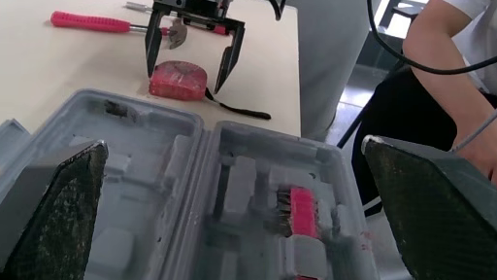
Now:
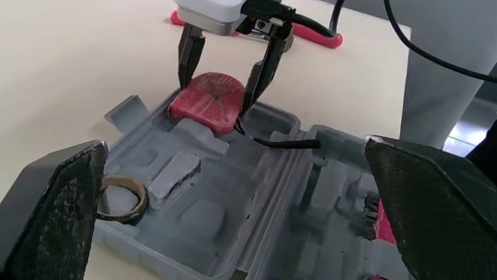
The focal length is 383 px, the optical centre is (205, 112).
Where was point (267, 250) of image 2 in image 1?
[184, 276]
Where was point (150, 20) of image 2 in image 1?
[30, 23]
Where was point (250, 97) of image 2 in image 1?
moved
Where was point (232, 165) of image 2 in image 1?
[136, 182]
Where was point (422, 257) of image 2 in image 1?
on the gripper
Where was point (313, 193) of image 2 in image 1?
[225, 198]
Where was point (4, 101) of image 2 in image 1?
out of view
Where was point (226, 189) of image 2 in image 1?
[132, 211]
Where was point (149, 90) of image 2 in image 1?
[31, 108]
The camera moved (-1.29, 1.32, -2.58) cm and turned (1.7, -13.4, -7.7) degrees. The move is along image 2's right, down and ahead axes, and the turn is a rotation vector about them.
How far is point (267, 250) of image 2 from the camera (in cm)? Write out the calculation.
Same point in image 1: (184, 276)
Lens distortion: small
Corrected for the turn = (184, 276) rotated by (-1.7, 13.4, 7.7) degrees = (251, 293)
Shift in y = 293 − 250 = 43 px
Pixels from centre = 293 − 112 = 181 px
Depth = (focal length × move down − pixels from centre × move ahead) / shift = (383 × 1.32 − 181 × (-2.58)) / 43 = (505.56 − (-466.98)) / 43 = 972.54 / 43 = 22.6 cm
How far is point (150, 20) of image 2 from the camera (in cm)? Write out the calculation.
Same point in image 1: (30, 23)
Lens distortion: small
Corrected for the turn = (30, 23) rotated by (-1.7, 13.4, 7.7) degrees = (141, 26)
Shift in x = 141 − 150 = -9 px, too small to triangulate
Estimated depth ≈ 52.7 cm
